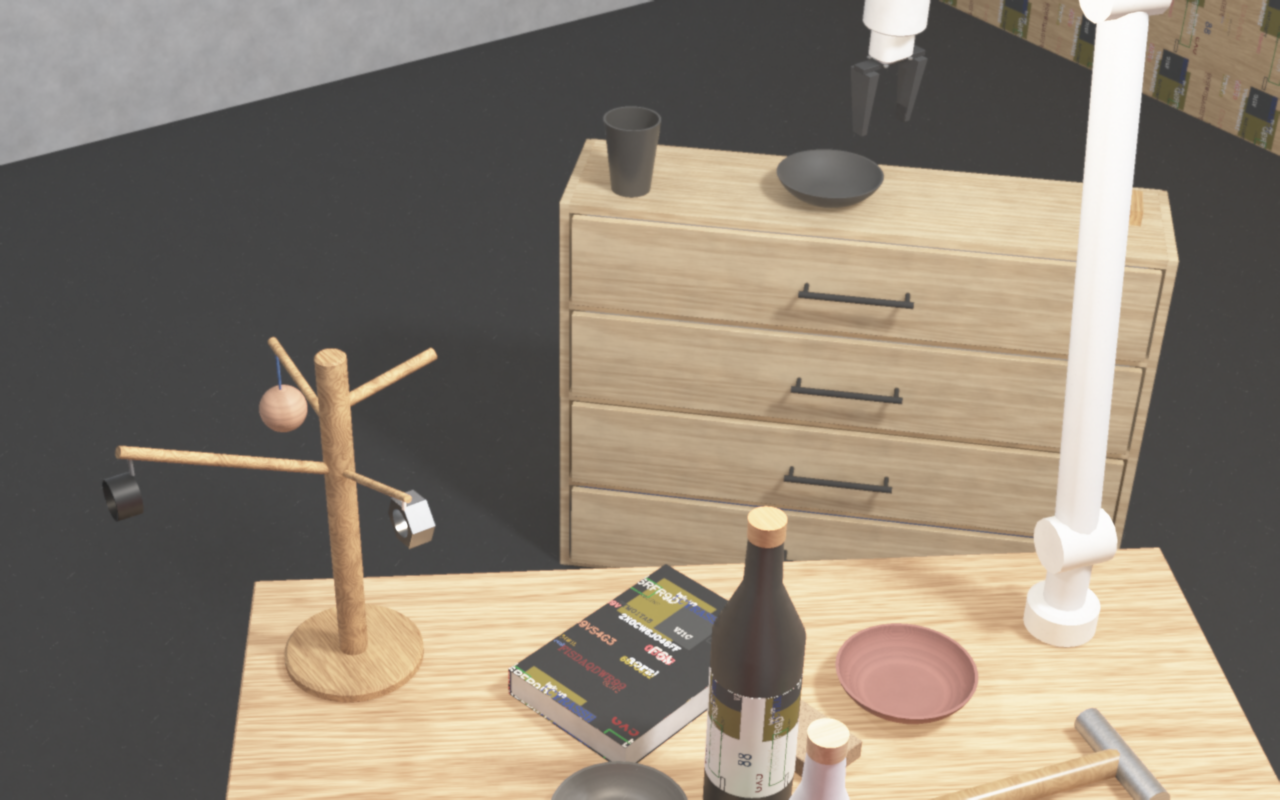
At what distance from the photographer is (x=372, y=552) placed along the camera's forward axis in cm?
314.9

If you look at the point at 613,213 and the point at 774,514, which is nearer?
the point at 774,514

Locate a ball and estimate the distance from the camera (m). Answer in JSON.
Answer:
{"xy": [283, 408], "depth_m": 1.691}

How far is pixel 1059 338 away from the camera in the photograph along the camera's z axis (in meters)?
2.738

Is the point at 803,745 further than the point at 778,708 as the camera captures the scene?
Yes

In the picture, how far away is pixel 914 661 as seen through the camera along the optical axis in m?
1.751

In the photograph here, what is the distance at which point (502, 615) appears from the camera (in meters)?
1.803

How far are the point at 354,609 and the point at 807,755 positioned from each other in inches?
20.40

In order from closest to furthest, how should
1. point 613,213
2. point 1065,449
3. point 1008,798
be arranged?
point 1008,798 → point 1065,449 → point 613,213

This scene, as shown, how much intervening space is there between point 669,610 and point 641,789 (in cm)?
21.4

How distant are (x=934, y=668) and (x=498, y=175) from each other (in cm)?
275.4

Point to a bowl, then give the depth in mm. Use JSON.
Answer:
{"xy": [906, 673], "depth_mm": 1740}

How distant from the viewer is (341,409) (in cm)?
158.2

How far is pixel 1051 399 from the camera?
2797 millimetres

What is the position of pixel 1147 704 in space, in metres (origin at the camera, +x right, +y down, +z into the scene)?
(0.465, 0.279, 1.718)

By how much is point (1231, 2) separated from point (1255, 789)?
3.238 metres

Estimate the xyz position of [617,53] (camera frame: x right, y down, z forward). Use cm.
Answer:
(-5.9, -90.9, 492.1)

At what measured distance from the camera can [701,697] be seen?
1684 millimetres

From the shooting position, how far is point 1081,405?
5.470 ft
